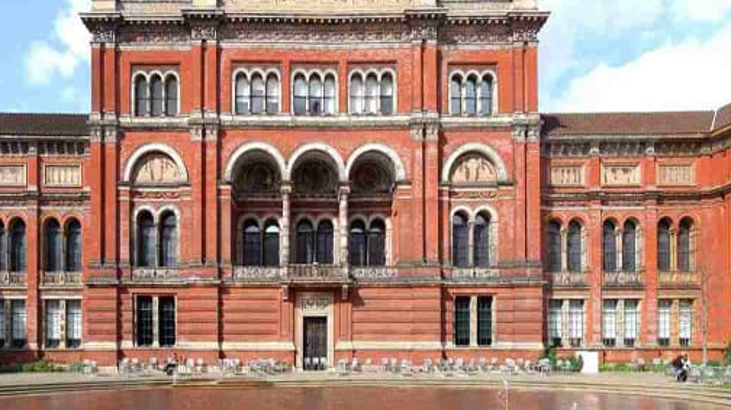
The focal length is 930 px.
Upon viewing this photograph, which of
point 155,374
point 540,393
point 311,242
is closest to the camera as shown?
point 540,393

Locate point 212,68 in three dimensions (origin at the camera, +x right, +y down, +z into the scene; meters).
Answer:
(-8.50, -7.58, 50.83)

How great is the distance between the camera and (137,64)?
51.1 metres

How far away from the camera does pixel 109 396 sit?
3479 centimetres

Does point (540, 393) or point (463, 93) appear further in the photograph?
point (463, 93)

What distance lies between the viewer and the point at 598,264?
54.7 metres

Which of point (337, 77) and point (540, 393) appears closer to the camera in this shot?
point (540, 393)

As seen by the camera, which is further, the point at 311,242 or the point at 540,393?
the point at 311,242

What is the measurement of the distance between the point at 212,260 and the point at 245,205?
4.87m

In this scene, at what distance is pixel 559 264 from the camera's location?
2169 inches

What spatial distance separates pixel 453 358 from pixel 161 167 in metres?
19.2

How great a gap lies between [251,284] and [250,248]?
4.24 meters

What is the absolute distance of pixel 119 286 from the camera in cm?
4992

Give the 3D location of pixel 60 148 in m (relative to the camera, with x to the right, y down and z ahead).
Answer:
(-17.95, -3.32, 53.36)

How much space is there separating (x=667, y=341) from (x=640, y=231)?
21.4ft

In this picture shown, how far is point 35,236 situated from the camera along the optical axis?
174 feet

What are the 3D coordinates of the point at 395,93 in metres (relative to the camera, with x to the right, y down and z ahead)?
(1.66, -6.30, 52.23)

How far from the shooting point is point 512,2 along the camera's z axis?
52440 mm

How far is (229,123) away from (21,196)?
43.8 feet

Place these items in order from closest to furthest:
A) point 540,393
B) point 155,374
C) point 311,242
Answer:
point 540,393, point 155,374, point 311,242

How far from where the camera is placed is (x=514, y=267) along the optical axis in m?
51.8

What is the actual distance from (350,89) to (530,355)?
17720mm

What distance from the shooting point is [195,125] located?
50.5 metres
